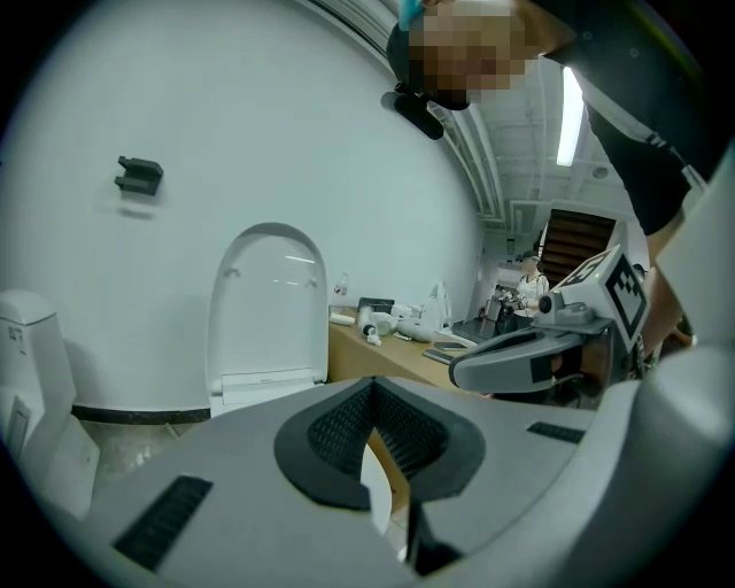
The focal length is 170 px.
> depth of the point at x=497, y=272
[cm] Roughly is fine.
391 centimeters
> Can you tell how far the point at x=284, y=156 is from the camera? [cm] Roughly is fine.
62 centimeters
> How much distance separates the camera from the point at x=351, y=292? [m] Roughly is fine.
1.08 meters
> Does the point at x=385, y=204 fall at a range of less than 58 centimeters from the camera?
Nope
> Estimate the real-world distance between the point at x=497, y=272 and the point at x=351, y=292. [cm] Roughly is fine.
449 centimeters
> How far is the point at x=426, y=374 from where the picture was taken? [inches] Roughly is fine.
17 inches
